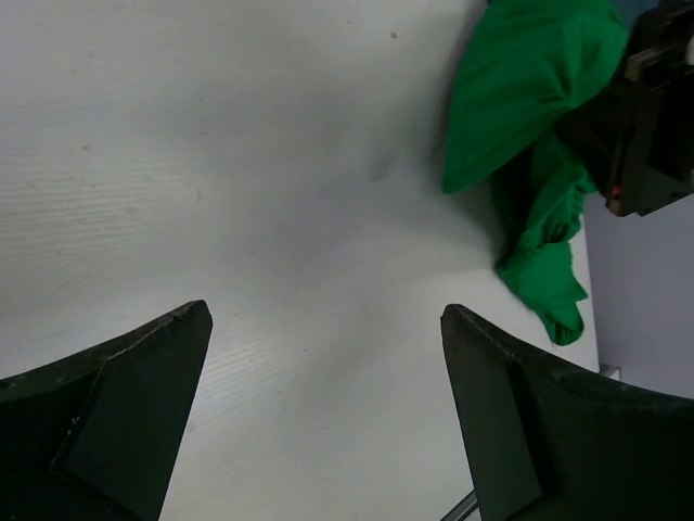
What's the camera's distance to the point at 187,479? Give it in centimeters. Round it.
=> 27
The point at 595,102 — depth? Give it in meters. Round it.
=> 0.24
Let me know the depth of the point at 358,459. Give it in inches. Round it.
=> 14
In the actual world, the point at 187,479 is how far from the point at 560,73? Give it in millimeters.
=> 381
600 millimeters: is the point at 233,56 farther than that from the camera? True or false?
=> false
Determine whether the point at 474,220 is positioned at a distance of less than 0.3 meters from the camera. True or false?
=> false
